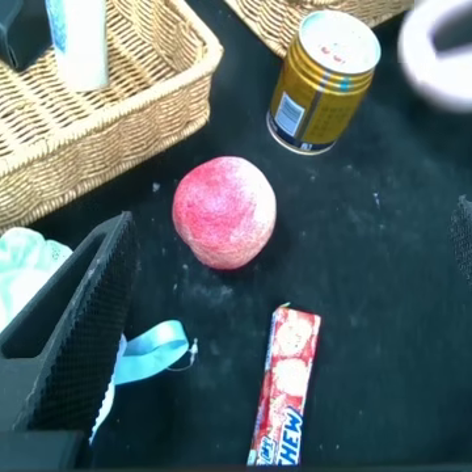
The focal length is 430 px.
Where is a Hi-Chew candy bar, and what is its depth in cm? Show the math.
Pixel: (295, 325)
Edges: (263, 384), (306, 392)
Size in the image = sqrt((306 - 263)^2 + (392 - 384)^2) = 44 px
Real size: about 2.6 cm
Distance = focal length * real size / size in the image = 430 * 2.6 / 44 = 25.4 cm
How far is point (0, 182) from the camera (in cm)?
23.2
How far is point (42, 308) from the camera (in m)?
0.085
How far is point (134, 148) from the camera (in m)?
0.301
